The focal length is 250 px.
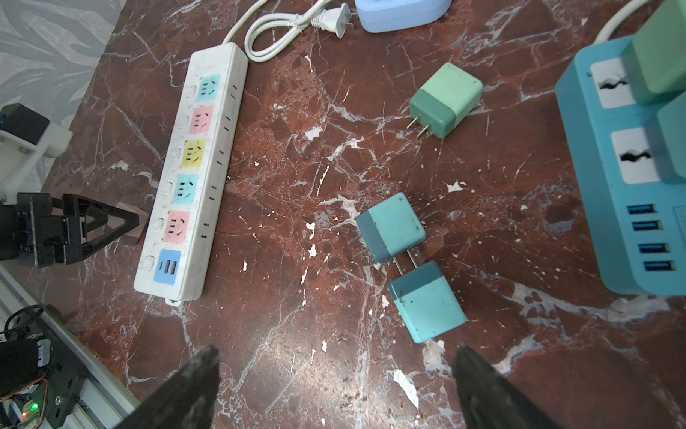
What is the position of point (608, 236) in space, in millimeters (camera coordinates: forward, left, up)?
(172, -171, -13)

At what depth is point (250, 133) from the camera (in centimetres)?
31.7

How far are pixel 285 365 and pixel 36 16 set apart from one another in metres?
0.762

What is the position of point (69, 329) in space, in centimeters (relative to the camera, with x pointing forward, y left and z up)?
(35.4, 39.9, -15.6)

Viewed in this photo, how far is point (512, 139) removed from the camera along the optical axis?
0.219 meters

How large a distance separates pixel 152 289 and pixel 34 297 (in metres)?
0.332

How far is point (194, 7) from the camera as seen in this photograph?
0.421 m

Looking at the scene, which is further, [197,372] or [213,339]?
[213,339]

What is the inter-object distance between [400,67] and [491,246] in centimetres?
18.8

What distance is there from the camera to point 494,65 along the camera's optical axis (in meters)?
0.237

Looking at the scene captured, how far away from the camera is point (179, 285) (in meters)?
0.264

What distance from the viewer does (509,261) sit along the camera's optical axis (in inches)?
7.95

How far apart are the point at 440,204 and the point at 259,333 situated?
8.27 inches

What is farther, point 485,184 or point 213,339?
point 213,339

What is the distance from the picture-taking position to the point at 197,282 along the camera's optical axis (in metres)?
0.279

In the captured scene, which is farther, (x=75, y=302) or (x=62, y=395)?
(x=75, y=302)

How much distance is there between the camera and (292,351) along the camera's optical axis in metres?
0.241

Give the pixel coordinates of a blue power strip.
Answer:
(637, 181)
